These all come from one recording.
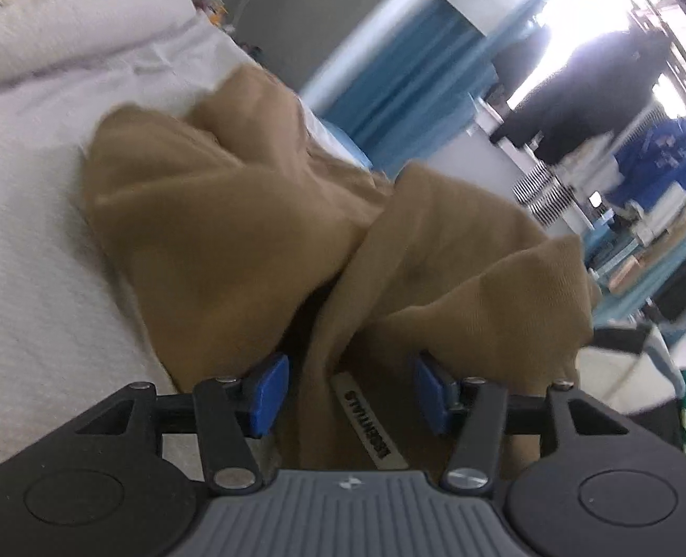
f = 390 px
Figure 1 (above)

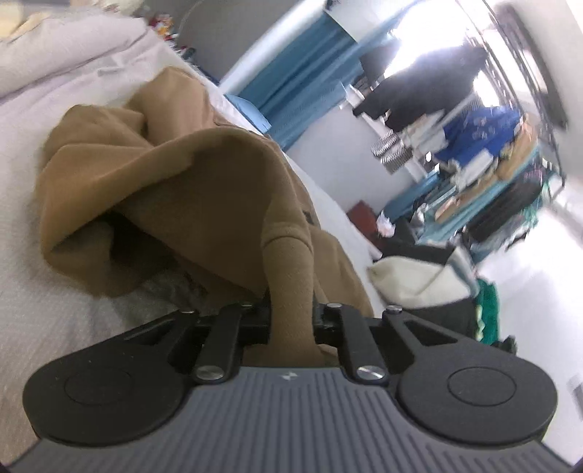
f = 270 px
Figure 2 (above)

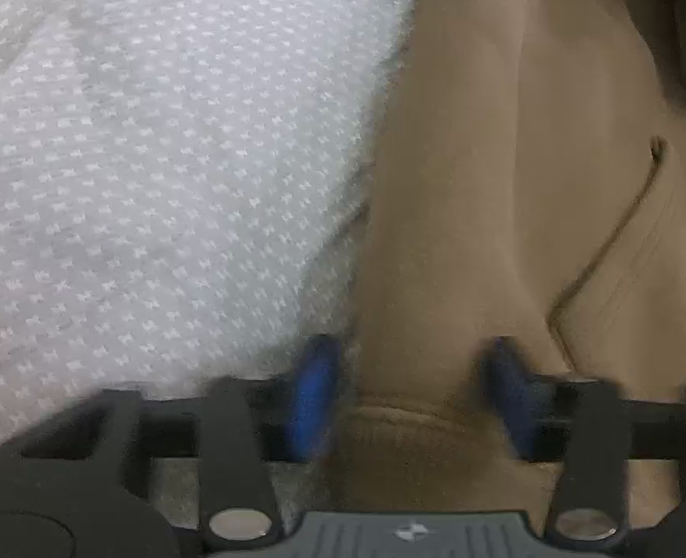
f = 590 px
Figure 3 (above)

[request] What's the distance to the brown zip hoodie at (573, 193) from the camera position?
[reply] 9.2 inches
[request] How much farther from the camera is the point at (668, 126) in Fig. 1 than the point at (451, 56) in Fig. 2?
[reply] 7.6 inches
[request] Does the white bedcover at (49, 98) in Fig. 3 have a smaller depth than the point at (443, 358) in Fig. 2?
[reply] nope
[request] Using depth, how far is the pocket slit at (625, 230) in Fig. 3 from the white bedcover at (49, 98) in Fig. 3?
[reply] 9.0 inches
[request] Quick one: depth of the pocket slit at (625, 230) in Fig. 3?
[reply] 9.3 inches
